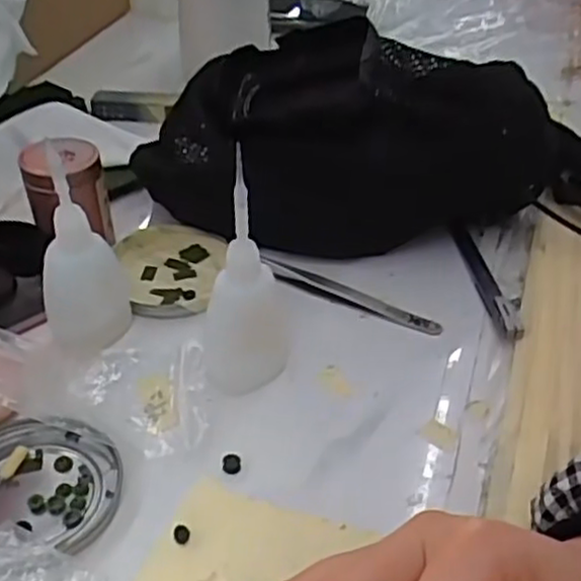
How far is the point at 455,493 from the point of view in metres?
0.332

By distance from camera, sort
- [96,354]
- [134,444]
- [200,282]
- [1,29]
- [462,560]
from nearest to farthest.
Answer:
[462,560] < [134,444] < [96,354] < [200,282] < [1,29]

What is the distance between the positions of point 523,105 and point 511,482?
9.40 inches

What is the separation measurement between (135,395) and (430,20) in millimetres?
453

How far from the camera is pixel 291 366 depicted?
0.395m

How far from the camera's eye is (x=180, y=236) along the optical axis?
481mm

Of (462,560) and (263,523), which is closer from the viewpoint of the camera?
(462,560)

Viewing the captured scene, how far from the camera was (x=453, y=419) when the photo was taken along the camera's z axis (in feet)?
1.209

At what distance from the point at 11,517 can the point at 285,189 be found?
0.784 ft

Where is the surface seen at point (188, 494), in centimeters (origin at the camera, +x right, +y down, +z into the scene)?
(-4.6, 9.3, 32.7)

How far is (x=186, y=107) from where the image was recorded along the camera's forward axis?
44.8cm

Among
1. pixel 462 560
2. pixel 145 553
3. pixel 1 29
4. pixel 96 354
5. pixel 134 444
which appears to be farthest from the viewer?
pixel 1 29

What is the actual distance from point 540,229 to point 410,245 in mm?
91

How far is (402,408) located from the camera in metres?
0.373

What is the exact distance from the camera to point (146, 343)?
0.408 m

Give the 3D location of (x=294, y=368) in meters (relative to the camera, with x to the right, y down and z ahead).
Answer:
(0.002, 0.043, 0.395)

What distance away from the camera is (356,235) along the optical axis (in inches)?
18.28

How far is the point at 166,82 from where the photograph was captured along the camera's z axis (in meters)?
0.732

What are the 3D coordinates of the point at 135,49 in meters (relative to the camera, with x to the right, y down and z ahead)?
(-0.144, -0.222, 0.725)

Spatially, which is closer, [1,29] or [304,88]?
[304,88]

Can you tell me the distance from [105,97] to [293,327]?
0.307 meters

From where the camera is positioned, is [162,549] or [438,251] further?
[438,251]

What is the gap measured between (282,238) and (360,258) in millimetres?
51
